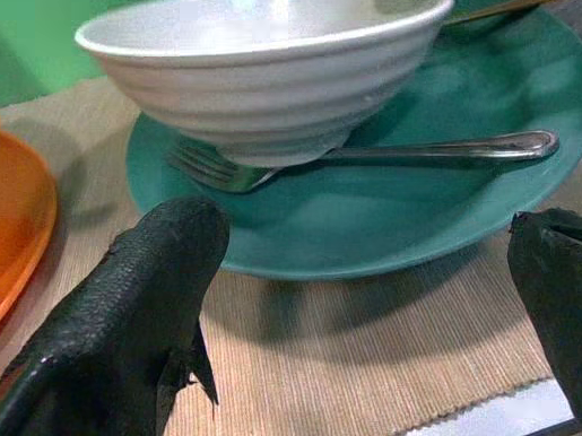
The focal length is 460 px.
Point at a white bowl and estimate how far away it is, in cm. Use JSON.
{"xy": [265, 70], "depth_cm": 14.1}
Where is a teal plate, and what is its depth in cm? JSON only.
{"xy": [513, 72], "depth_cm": 21.7}
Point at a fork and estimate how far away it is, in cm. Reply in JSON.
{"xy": [197, 159], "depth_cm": 21.4}
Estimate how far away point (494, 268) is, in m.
0.16
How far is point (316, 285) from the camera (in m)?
0.18
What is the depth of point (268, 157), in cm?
19.5
